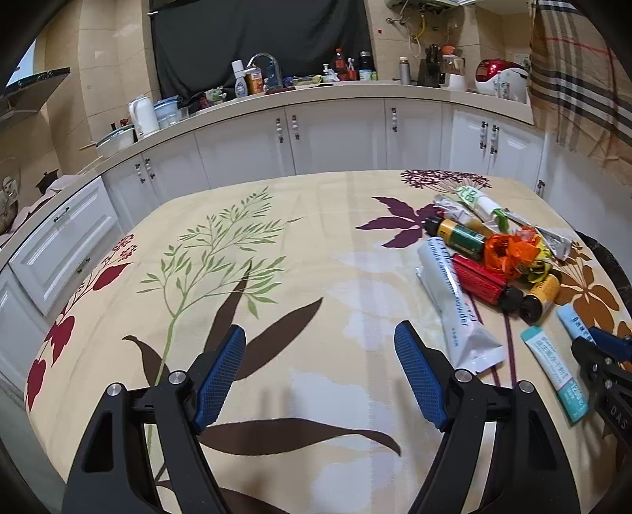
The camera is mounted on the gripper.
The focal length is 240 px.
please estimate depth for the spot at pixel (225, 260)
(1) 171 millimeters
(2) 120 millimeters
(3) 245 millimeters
3
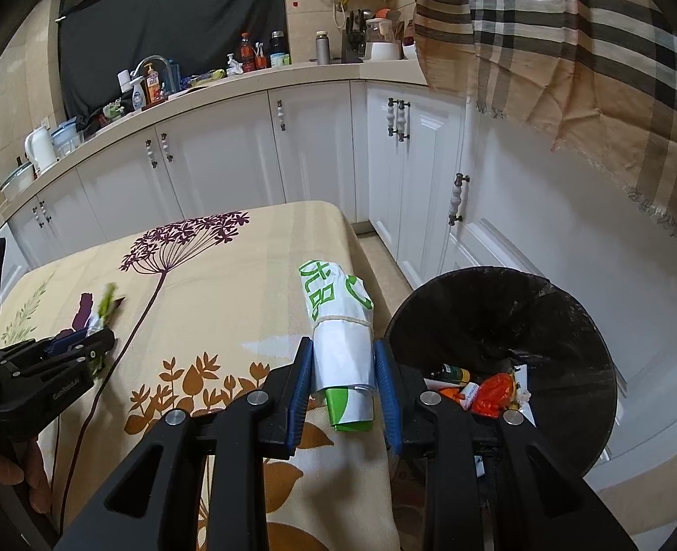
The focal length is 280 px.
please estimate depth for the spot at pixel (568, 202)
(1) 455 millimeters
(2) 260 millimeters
2
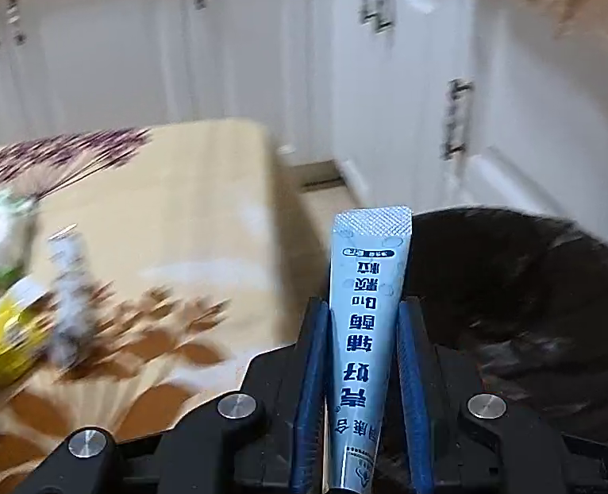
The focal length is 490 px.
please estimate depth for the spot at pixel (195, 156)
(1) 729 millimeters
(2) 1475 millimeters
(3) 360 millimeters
3
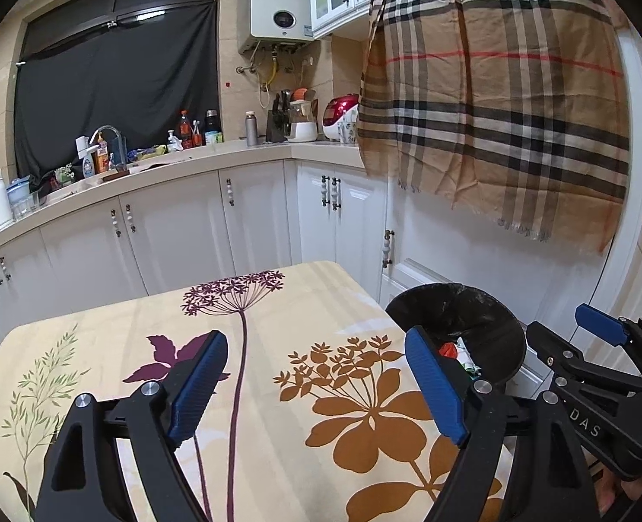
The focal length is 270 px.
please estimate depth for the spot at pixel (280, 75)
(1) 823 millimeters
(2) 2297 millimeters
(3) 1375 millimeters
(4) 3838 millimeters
3
